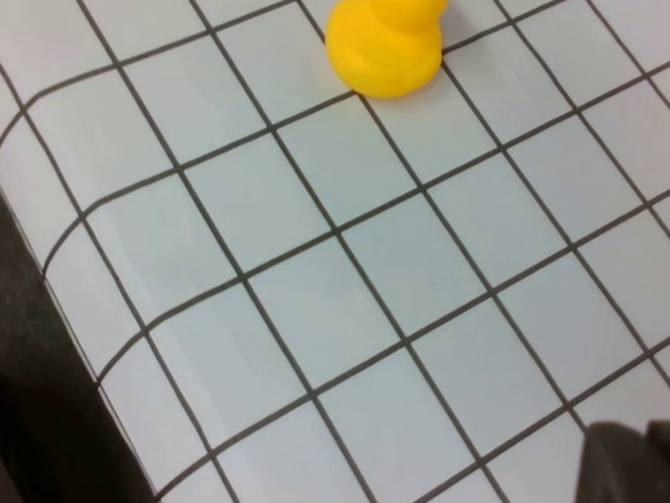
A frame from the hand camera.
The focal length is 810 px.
Estimate the camera's range to the yellow duck at column 389, row 28. Reply in plain English.
About 307 mm.
Tell me how far it is between the point at column 205, row 343 and the yellow duck at column 389, row 28. Reply in plain English.
Roughly 137 mm.
How far from the camera would you say the point at column 205, row 343 is? Reply in plain English.
Looks like 271 mm.
How far back from the lens is the point at column 270, row 411? Reply in plain English.
About 266 mm.
How far into the scene is the point at column 100, row 365, counting from the camera? Reply in plain English.
279 mm, roughly.
I'd like the distance from the camera to the point at column 194, row 297. Reply in plain English.
Somewhere near 277 mm.
Roughly how far is the point at column 574, row 260 from the point at column 270, row 411 in the actual scene? Reply in plain English.
Estimated: 126 mm.
what depth is the point at column 130, row 147 at
Reply in plain English.
299 mm.
